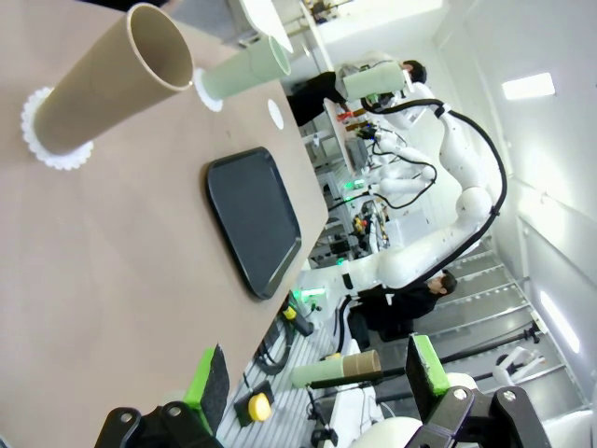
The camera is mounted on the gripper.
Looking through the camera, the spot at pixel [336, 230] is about 2.82 m away.
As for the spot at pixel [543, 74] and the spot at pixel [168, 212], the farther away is the spot at pixel [543, 74].
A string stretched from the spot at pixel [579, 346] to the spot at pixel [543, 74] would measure 2.54 m.
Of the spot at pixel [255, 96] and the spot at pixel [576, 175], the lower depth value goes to the spot at pixel [255, 96].
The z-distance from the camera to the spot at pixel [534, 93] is 2.43 m.
